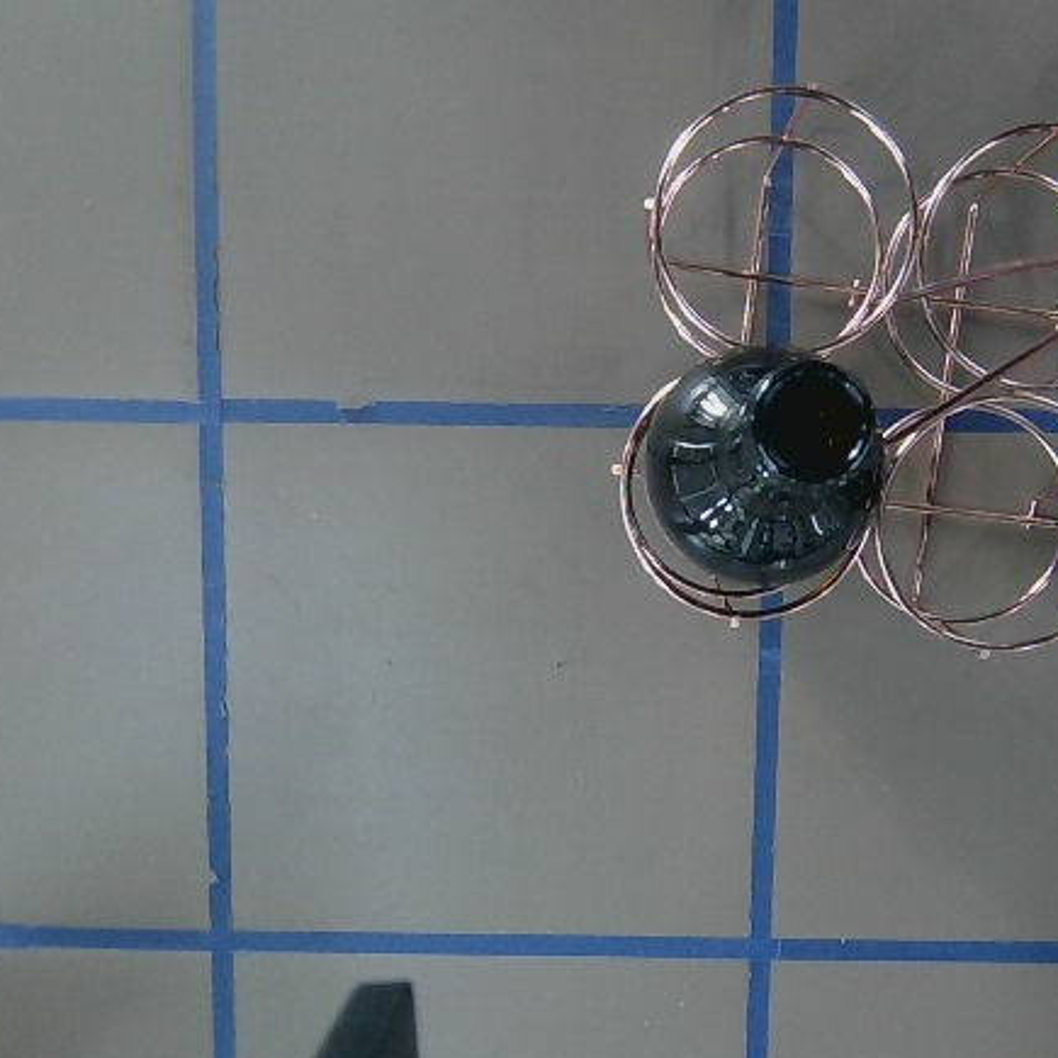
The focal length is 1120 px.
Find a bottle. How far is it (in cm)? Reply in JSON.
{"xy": [764, 456], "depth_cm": 23.4}
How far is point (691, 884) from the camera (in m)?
0.51
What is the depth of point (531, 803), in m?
0.50
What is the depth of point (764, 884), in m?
0.51
